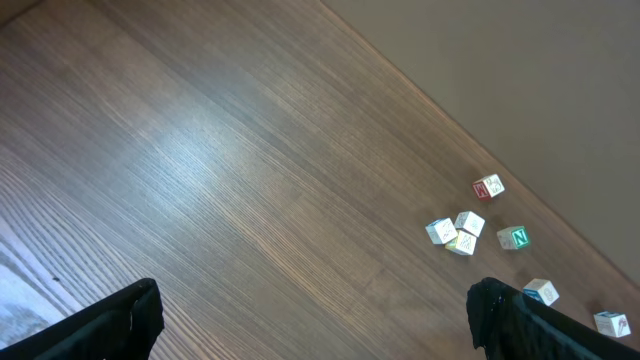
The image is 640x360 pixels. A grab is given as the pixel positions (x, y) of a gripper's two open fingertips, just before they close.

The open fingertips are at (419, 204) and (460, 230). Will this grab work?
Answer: No

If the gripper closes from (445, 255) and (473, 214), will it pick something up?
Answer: Yes

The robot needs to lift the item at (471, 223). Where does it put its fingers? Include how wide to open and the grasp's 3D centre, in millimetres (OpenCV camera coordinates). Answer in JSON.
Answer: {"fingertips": [[438, 251], [464, 210]], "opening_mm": 84, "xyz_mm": [209, 79, 518]}

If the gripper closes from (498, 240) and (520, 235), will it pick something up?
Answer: Yes

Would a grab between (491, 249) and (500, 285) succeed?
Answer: No

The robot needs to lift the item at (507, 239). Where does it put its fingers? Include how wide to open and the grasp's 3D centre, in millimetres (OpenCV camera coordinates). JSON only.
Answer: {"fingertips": [[510, 222], [510, 254]], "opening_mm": 54, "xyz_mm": [314, 95, 537]}

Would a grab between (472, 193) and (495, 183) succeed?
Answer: Yes

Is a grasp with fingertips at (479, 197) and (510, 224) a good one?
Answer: No

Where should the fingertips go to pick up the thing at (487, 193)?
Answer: [[467, 176], [498, 202]]

